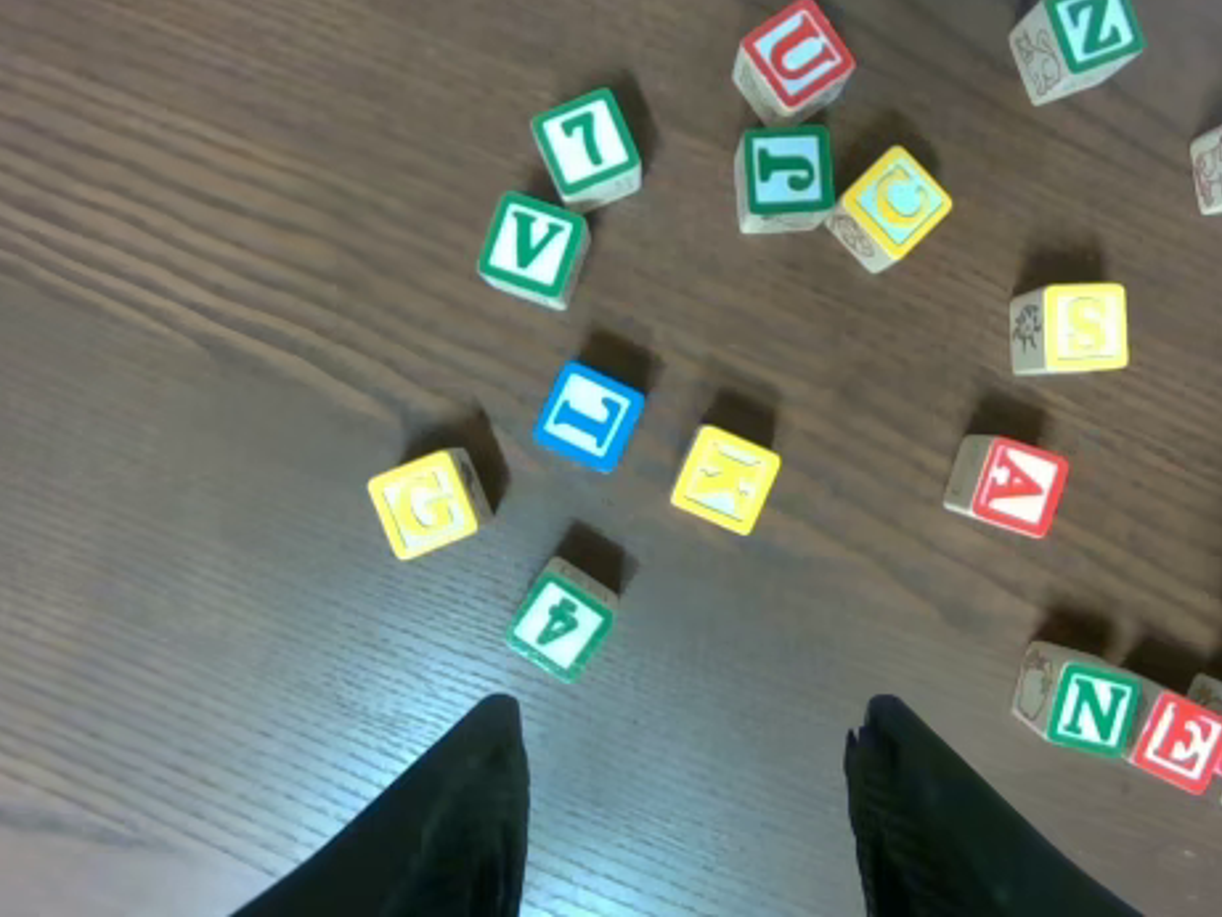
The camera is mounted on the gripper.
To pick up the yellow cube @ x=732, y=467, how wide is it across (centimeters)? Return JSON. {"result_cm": 3.1}
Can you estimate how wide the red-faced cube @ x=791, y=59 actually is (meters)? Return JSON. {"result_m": 0.038}
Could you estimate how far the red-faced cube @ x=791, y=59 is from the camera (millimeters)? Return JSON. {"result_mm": 297}
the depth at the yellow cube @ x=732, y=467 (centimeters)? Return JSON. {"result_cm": 29.9}
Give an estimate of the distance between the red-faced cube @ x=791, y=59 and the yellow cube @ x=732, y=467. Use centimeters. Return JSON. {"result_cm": 14.3}
